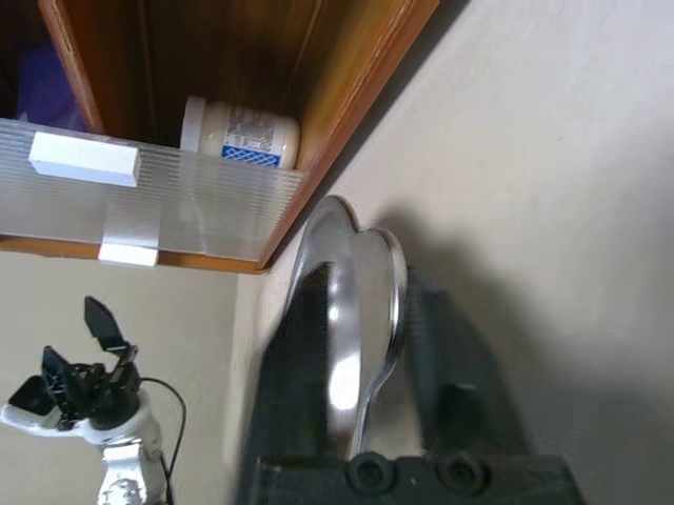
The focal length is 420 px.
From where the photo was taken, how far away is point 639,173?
0.096 m

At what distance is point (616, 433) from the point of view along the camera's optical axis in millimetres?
94

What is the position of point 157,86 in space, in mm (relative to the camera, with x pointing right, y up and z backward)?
(-187, 178, -443)

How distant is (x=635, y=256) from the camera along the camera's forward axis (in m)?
0.095

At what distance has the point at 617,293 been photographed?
9.7cm

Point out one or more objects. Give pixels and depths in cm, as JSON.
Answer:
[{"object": "white bottle", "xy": [241, 133], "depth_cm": 34.7}]

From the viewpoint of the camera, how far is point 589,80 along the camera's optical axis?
0.114m

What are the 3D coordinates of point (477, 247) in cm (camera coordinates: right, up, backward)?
(5.1, 0.2, -14.5)

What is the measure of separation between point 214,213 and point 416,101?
215 mm

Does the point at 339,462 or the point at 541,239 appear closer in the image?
the point at 339,462

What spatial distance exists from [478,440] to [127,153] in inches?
10.87

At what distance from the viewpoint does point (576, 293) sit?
10.7 centimetres

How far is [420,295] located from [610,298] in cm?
4.8

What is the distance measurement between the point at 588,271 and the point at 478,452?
0.062 metres

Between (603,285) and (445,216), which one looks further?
(445,216)

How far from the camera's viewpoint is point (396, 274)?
9.3cm

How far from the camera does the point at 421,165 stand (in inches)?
7.64
